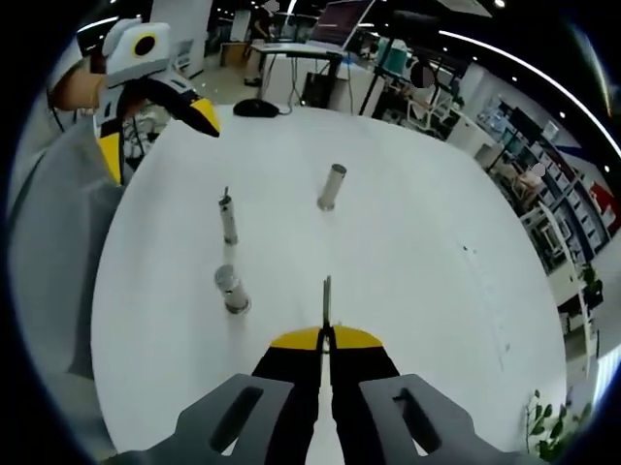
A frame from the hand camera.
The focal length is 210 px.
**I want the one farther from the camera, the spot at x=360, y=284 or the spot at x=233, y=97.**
the spot at x=233, y=97

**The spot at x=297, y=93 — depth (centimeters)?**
about 160 cm

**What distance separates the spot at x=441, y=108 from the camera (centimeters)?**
about 251 cm

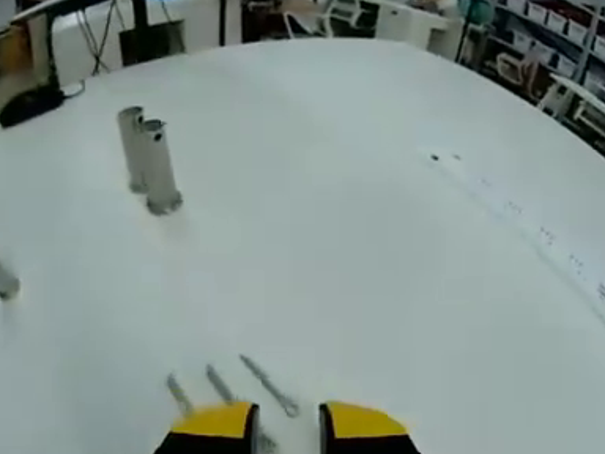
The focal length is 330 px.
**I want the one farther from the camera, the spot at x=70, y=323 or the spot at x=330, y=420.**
the spot at x=70, y=323

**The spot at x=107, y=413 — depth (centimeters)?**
about 12 cm

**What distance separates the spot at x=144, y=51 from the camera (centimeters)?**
about 71 cm

